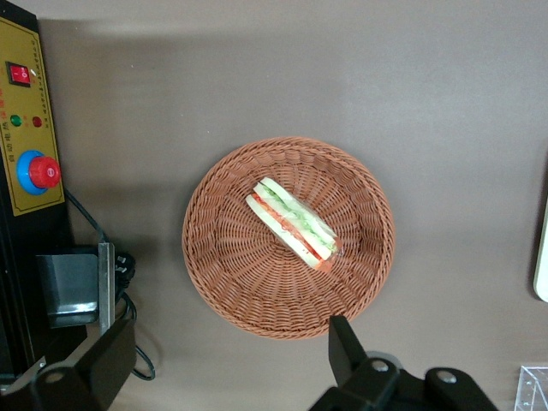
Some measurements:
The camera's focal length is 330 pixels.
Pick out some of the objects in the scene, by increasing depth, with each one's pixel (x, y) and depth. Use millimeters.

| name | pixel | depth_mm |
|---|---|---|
| wrapped sandwich | [296, 225] | 405 |
| black yellow control box | [34, 222] | 435 |
| brown wicker basket | [246, 275] | 515 |

